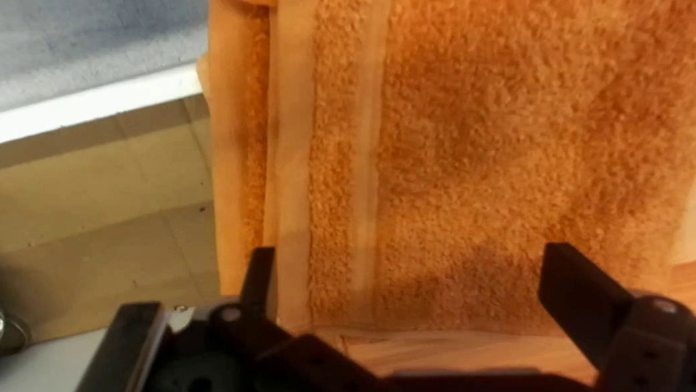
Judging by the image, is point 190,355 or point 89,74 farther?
point 89,74

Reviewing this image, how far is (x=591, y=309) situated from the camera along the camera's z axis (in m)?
0.135

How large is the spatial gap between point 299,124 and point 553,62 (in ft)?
0.297

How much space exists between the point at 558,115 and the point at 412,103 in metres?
0.053

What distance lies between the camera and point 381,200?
188mm

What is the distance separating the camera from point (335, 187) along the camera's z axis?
7.31 inches

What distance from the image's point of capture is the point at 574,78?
174 millimetres

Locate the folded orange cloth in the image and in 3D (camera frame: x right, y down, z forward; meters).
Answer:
(471,137), at (0.045, -0.021, 0.179)

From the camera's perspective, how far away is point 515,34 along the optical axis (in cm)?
16.7

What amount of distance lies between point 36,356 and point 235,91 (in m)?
0.247

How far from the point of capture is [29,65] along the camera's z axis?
0.725 meters

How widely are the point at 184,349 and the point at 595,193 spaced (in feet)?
0.519

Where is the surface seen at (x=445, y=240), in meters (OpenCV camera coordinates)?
(0.039, 0.018, 0.195)

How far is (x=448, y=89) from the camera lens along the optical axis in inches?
6.76

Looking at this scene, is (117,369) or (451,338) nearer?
(117,369)

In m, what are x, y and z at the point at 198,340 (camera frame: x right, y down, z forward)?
(-0.034, 0.033, 0.109)

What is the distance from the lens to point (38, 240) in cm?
29.4
